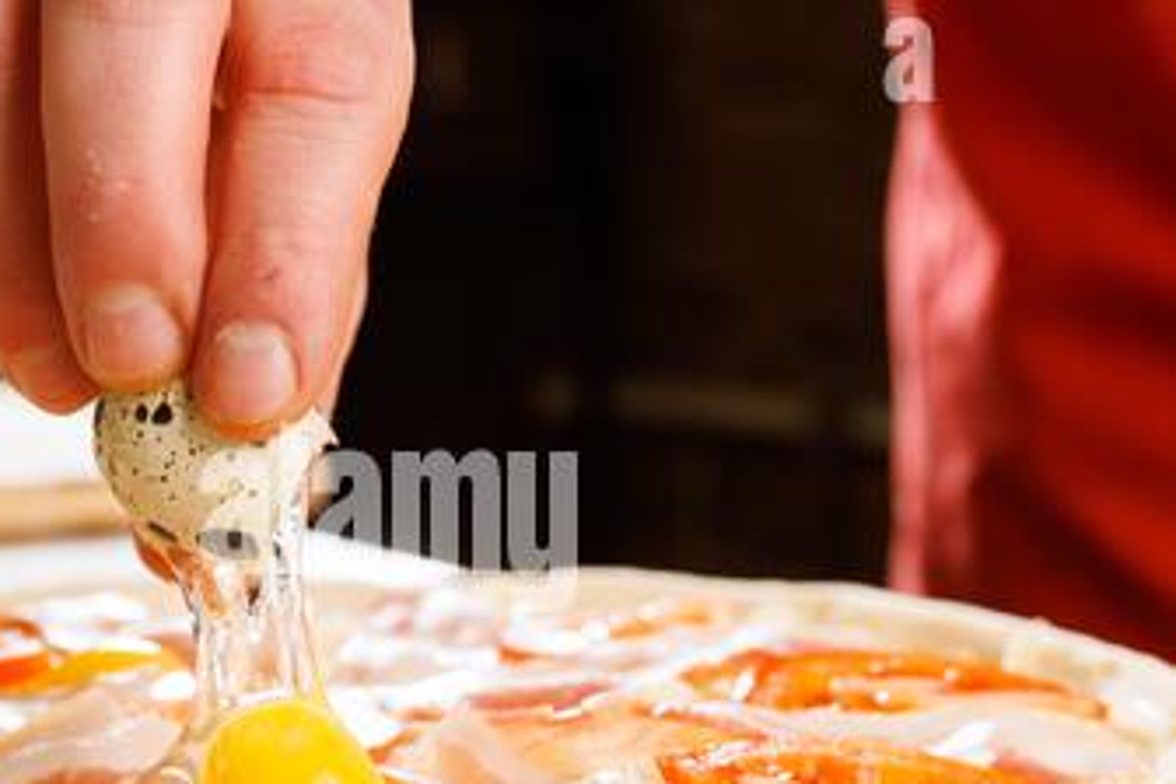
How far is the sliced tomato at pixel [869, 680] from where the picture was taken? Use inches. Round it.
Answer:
~19 inches.
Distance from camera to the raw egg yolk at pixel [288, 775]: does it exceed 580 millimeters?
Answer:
No.
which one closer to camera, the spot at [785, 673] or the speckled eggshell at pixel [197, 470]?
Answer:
The speckled eggshell at pixel [197, 470].
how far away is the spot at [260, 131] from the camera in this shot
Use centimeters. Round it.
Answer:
~42 centimeters.
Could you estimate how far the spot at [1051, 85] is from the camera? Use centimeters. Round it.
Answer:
~63 centimeters.
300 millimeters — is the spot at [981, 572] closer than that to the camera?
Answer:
No.
